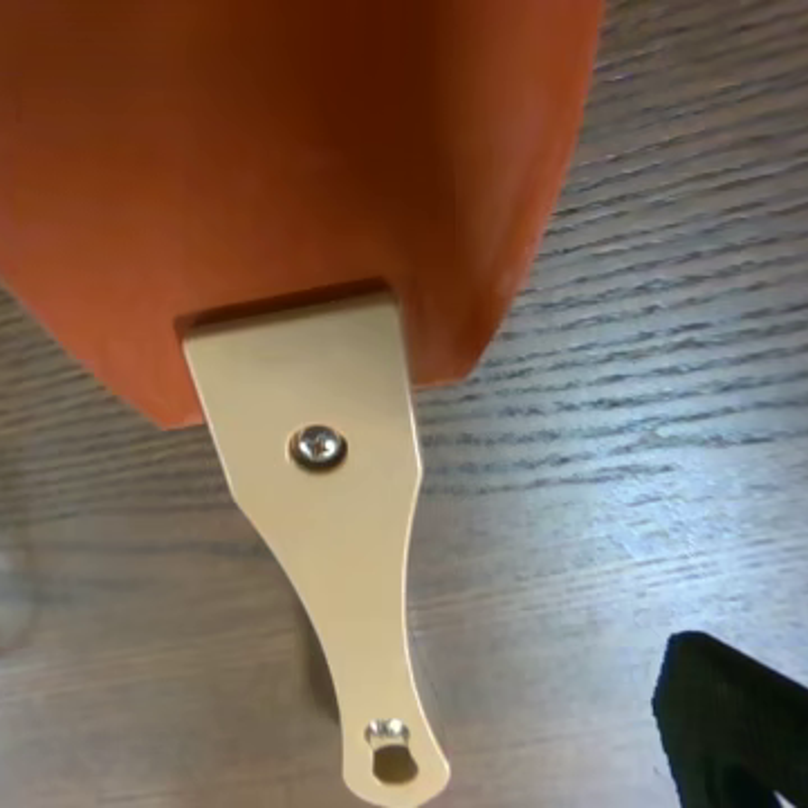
how much further forward from the gripper tips to the orange spatula
32 mm
What's the left-right separation from the fingertips to the orange spatula?
8 mm left
how much up/down does the arm need to go, in the end effector's frame, to face the orange spatula straight on
57 mm up
